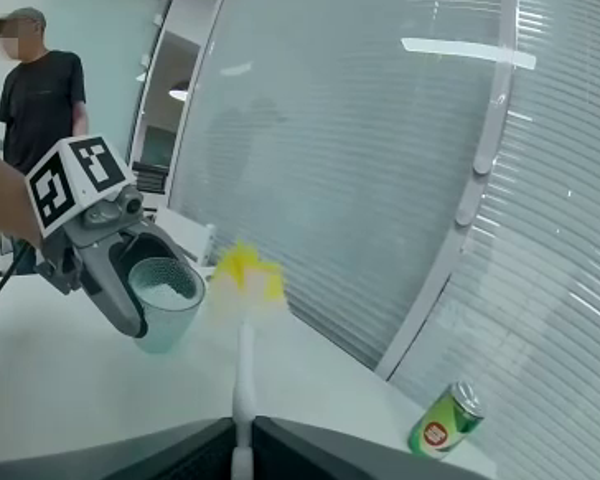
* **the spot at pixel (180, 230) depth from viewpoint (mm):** 826
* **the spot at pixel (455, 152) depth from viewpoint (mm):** 458
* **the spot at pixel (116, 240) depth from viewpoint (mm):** 195
